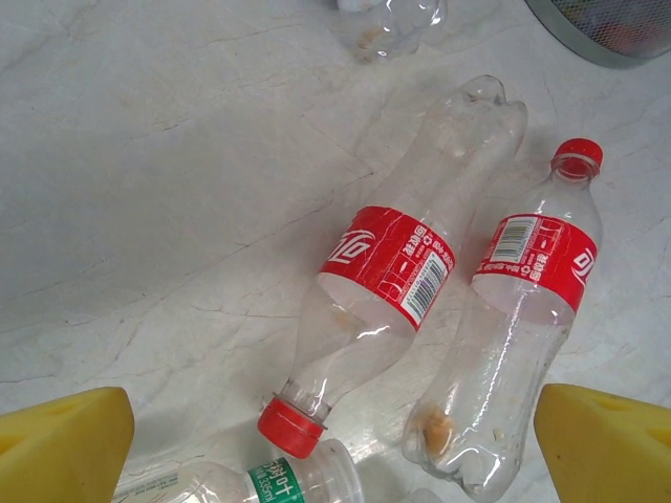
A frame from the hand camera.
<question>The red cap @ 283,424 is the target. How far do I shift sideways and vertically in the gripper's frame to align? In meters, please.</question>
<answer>0.022 meters left / 0.081 meters down</answer>
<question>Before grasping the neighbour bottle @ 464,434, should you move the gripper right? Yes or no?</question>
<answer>Yes</answer>
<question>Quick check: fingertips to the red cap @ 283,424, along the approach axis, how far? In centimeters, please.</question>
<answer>Roughly 6.6 centimeters</answer>
